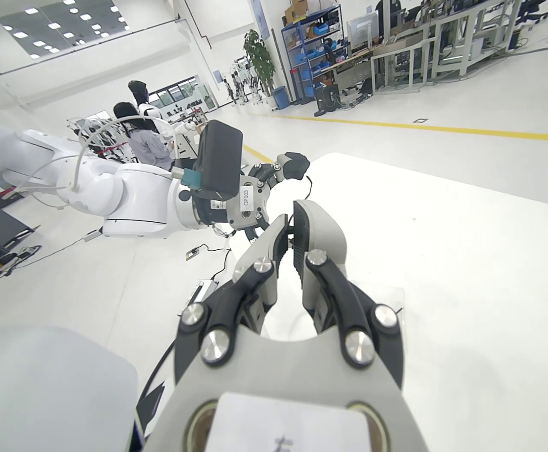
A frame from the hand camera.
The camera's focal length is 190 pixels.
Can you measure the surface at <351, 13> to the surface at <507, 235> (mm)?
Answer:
5815 mm
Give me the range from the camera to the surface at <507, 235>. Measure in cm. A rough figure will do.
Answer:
36 cm
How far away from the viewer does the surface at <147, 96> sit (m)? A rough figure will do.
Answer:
2.44 m
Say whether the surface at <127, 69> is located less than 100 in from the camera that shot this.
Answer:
No
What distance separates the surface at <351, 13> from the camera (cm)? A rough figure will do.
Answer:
413 cm
